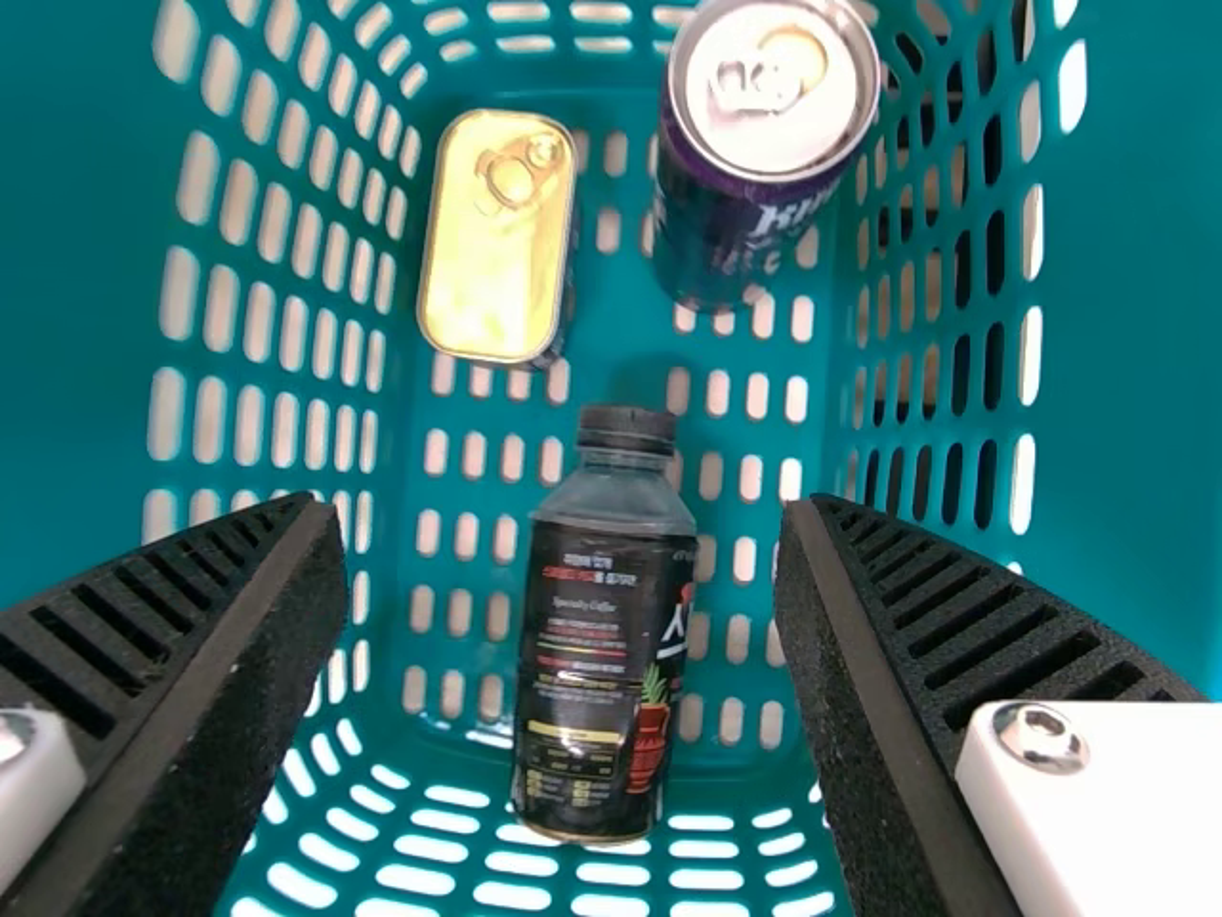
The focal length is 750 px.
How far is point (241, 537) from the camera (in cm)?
10.5
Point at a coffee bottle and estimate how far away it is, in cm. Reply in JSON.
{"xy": [606, 652], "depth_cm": 26.9}
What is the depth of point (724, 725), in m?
0.335
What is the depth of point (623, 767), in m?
0.270
